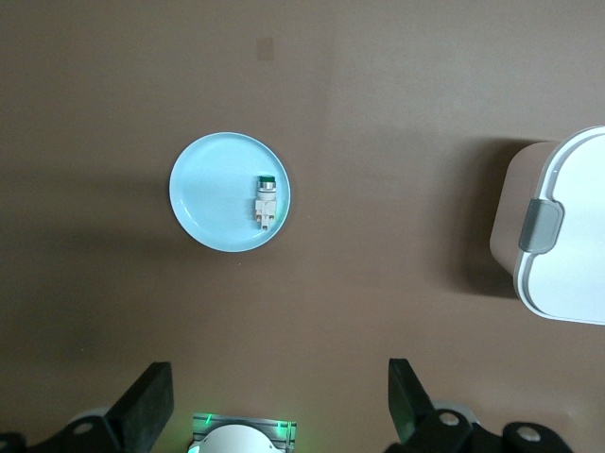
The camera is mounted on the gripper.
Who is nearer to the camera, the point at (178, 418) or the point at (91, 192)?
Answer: The point at (91, 192).
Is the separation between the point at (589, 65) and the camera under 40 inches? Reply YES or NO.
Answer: YES.
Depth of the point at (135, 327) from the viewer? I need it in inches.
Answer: About 25.4 inches.
